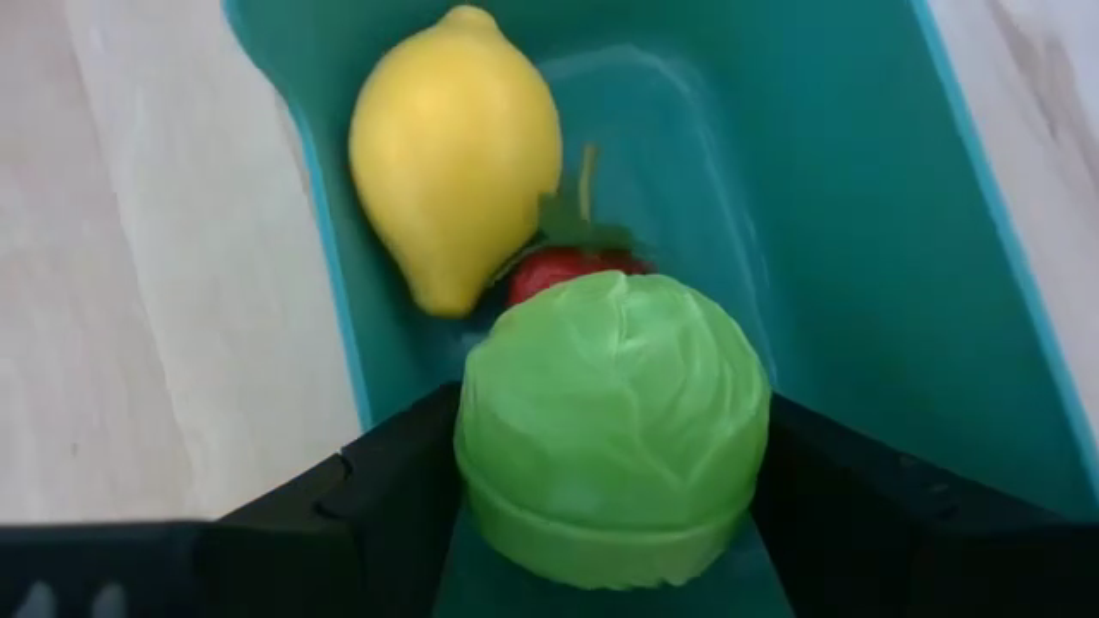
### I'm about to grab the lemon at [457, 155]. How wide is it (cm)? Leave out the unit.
4.4

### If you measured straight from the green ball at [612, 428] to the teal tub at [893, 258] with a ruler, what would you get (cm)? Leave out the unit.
6.3

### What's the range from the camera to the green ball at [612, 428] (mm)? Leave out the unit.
70

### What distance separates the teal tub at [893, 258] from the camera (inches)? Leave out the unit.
3.8

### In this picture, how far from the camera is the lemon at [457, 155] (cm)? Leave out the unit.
10.4

